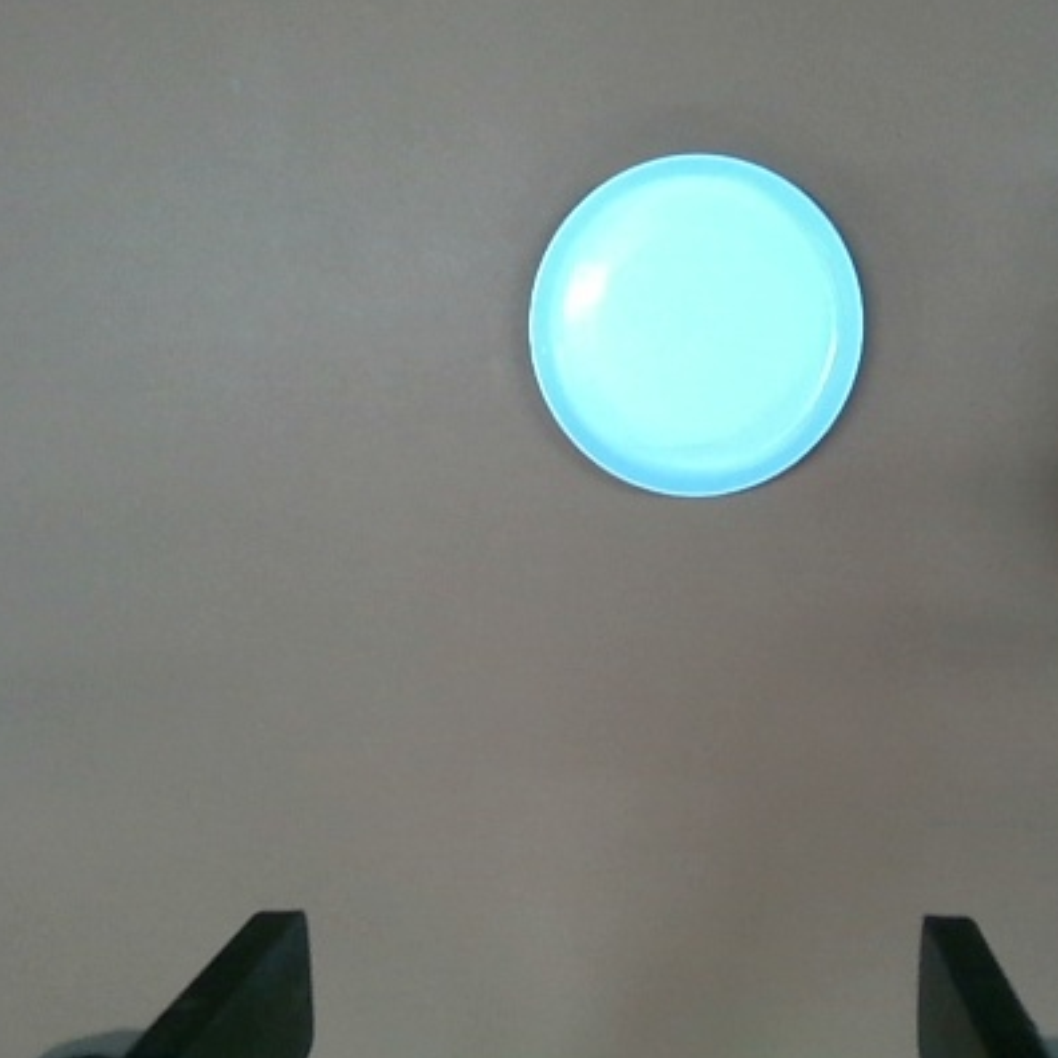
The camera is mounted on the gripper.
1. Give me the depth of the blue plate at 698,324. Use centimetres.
The blue plate at 698,324 sits about 58.5 cm away.
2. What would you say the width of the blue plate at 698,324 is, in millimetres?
Roughly 187 mm.
